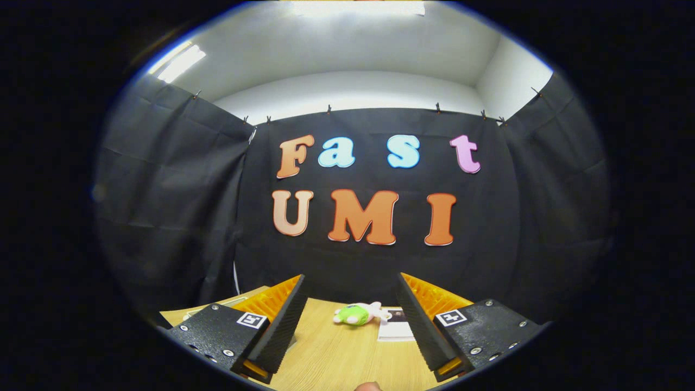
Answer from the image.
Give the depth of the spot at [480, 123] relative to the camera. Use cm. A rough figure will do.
around 100 cm
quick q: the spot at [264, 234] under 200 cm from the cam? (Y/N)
Y
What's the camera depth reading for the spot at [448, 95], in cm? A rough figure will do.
around 133 cm
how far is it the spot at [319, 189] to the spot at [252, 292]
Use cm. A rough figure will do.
around 81 cm
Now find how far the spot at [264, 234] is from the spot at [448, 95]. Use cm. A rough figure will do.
around 221 cm
